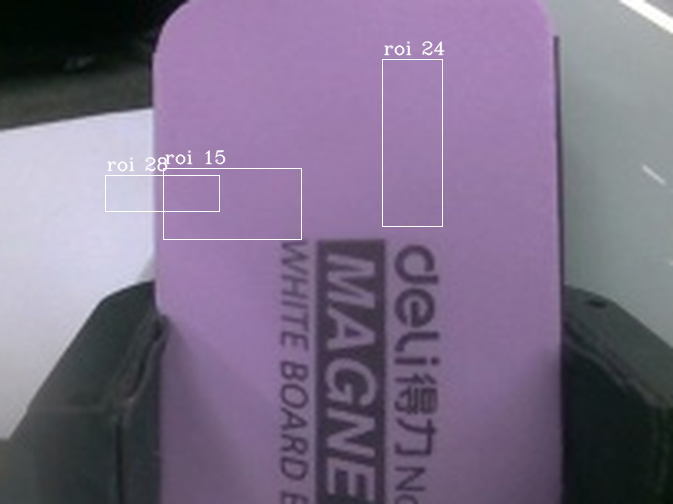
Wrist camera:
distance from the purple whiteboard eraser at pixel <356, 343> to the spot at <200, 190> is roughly 3 cm
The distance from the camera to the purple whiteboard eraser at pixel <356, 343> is 9 cm.
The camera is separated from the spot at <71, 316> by 37 cm.
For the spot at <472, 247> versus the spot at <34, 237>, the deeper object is the spot at <34, 237>.
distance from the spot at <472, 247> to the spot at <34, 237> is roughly 36 cm
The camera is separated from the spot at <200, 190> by 9 cm.
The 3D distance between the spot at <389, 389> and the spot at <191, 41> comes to 5 cm.
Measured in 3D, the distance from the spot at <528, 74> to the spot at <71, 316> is 33 cm.
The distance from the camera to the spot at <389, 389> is 9 cm.
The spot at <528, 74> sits 9 cm from the camera.
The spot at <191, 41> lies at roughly 9 cm from the camera.
